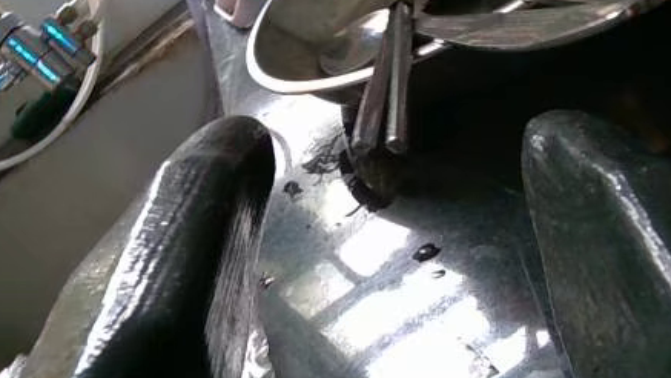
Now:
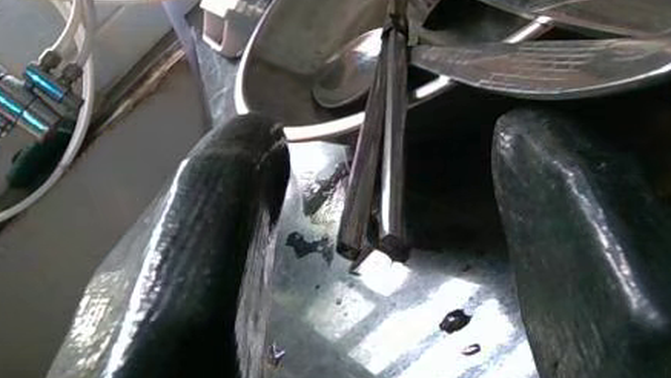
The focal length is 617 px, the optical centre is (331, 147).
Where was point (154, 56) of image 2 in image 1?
[164, 23]
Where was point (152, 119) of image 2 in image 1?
[157, 84]
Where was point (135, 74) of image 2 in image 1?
[144, 40]
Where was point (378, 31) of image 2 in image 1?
[385, 10]
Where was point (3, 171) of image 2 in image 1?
[7, 121]
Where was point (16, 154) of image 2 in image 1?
[21, 106]
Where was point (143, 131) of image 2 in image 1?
[147, 95]
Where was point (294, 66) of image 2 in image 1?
[302, 35]
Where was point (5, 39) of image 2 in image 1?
out of view
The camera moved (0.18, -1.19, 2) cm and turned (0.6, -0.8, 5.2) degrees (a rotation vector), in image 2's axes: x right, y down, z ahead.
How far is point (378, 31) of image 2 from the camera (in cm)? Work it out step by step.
Match in image 1: (385, 10)
Lens distortion: small
Corrected for the turn = (385, 10) rotated by (-0.6, 0.8, -5.2) degrees = (381, 12)
Shift in y = 12 - 31 = -19 px
Pixels from centre = 12 - 147 = -135 px
Depth = (focal length · move down - pixels from centre · move ahead) / shift = (617 · (-1.19) - (-135) · 2) / (-19) = (-734.23 - (-270)) / (-19) = -464.23 / (-19) = 24.4 cm
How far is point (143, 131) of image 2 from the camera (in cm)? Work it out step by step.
Match in image 1: (147, 95)
Lens distortion: small
Corrected for the turn = (147, 95) rotated by (-0.6, 0.8, -5.2) degrees = (153, 118)
Shift in y = 118 - 131 = -13 px
Pixels from centre = 118 - 147 = -29 px
Depth = (focal length · move down - pixels from centre · move ahead) / shift = (617 · (-1.19) - (-29) · 2) / (-13) = (-734.23 - (-58)) / (-13) = -676.23 / (-13) = 52.0 cm
